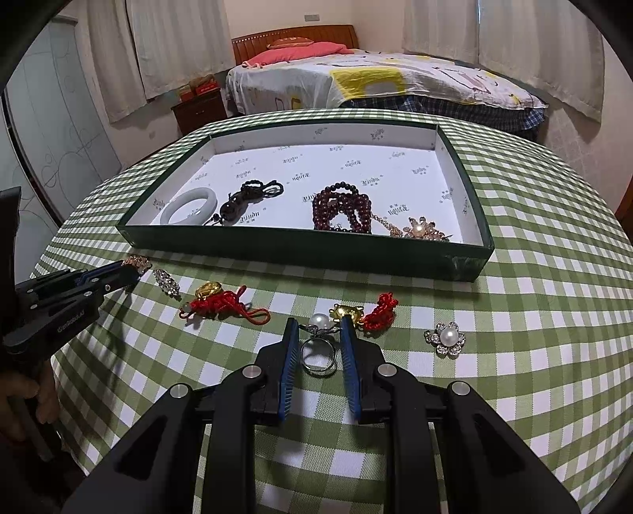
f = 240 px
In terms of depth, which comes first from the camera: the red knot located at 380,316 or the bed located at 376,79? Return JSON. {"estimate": "red knot"}
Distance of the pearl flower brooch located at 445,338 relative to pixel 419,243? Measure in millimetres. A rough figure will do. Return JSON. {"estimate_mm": 54}
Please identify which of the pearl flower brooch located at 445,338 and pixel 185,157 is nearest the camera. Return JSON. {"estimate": "pearl flower brooch located at 445,338"}
